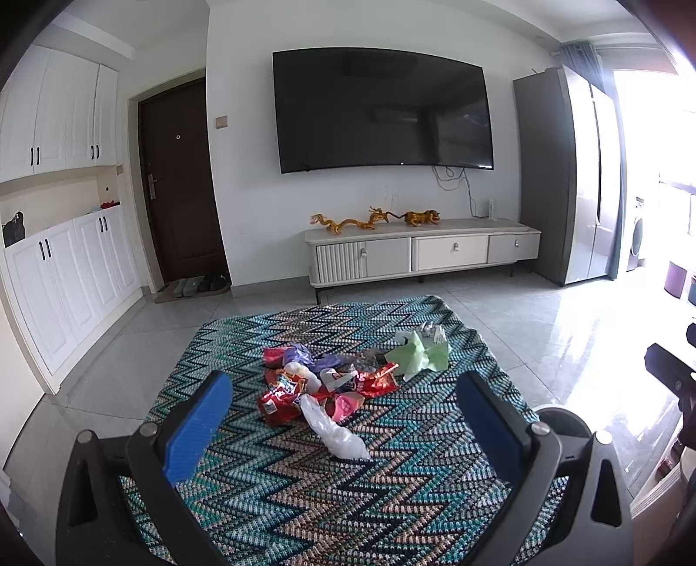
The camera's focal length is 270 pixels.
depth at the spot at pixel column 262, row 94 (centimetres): 134
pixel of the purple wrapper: column 300, row 355
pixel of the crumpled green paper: column 420, row 355
